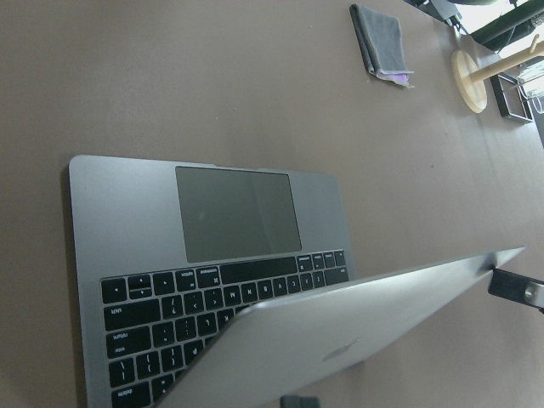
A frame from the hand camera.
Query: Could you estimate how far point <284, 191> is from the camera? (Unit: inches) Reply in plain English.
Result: Looking through the camera, point <284, 191> is about 16.7 inches away.
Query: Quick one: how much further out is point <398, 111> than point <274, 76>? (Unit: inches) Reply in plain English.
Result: The distance from the camera to point <398, 111> exceeds that to point <274, 76> by 7.2 inches.
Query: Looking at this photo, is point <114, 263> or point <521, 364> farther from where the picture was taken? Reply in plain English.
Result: Between point <521, 364> and point <114, 263>, the one that lies farther from the camera is point <521, 364>.
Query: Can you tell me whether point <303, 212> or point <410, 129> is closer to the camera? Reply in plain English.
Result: Between point <410, 129> and point <303, 212>, the nearer to the camera turns out to be point <303, 212>.
